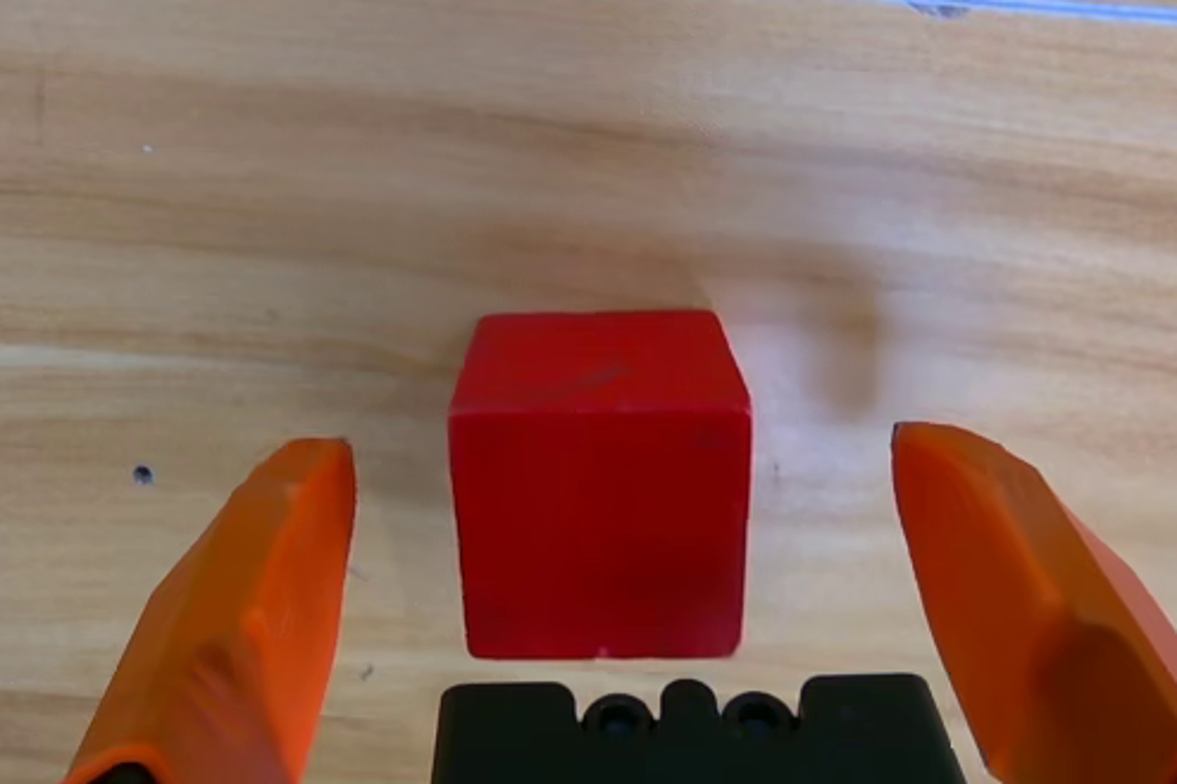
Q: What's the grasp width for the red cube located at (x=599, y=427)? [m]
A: around 0.039 metres
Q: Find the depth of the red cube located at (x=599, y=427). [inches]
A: around 4.8 inches
